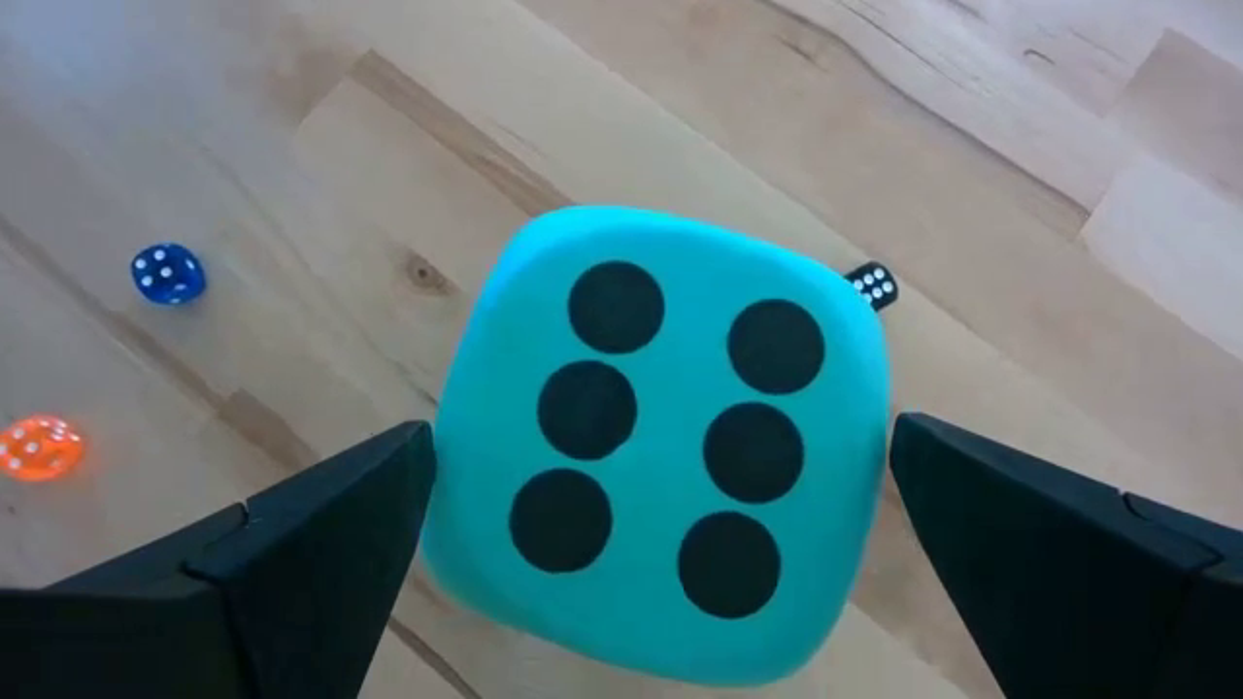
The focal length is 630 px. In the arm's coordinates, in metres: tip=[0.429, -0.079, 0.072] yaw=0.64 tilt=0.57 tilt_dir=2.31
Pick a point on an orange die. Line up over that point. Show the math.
Orange die: at (41, 443)
Spot straight below the gripper: (679, 454)
Gap right in the image ~ -0.179 m
Gap up in the image ~ 0.005 m
Image right, in the arm's axes = (cos(yaw), sin(yaw)) = (cos(0.64), sin(0.64)) = (0.802, 0.597)
Image up, in the arm's axes = (-sin(yaw), cos(yaw)) = (-0.597, 0.802)
Move = gap right * image right + gap up * image up = -0.179 * (0.802, 0.597) + 0.005 * (-0.597, 0.802) = (-0.147, -0.103) m
Target = tip + move = (0.429, -0.079) + (-0.147, -0.103) = (0.282, -0.182) m
Length of the move = sqrt((-0.147)**2 + (-0.103)**2) = 0.179 m
Lined up already (within 0.02 m)? 0.179 >= 0.02, so no
